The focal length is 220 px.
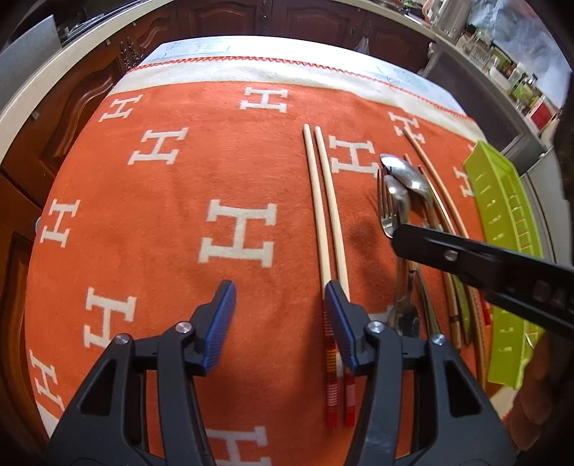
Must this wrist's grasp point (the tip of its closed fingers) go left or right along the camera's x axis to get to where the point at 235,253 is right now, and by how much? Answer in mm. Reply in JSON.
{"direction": "left", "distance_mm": 28}

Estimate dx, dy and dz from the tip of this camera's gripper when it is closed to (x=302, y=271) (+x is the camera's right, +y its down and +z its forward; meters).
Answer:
(0.014, -0.006, 0.007)

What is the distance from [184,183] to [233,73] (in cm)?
17.1

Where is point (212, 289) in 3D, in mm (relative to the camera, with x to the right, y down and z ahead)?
(-41, 39, 126)

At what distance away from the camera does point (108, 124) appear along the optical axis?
17.0cm

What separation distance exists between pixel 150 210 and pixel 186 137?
7.3 centimetres

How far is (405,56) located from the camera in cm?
67.1

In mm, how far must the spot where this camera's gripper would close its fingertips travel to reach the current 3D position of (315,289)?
23

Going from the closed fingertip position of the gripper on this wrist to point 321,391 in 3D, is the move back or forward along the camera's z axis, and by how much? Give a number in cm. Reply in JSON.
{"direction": "back", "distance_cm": 2.4}

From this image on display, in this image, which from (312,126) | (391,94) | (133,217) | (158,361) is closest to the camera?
(158,361)

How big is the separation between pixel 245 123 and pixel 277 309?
0.157 m

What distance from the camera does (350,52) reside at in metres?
0.319

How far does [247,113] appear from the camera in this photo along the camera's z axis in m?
0.190

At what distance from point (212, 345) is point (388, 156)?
20.6 cm

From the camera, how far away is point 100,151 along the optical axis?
15.6cm

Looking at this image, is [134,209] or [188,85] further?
[188,85]

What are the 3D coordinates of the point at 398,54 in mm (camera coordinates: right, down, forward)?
(534, -779, 667)

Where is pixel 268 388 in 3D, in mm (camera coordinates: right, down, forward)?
(-7, 96, 105)

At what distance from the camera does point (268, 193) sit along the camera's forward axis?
0.157 metres

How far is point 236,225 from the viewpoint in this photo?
14.4 cm

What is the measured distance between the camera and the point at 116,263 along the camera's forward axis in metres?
0.121

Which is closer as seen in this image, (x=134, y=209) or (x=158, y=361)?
(x=158, y=361)

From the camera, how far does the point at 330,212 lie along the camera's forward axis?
0.156m

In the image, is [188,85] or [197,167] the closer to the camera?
[197,167]

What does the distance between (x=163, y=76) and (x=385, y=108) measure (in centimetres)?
29.2

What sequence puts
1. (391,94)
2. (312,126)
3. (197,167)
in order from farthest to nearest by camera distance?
1. (391,94)
2. (312,126)
3. (197,167)

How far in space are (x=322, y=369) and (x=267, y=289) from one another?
0.203ft
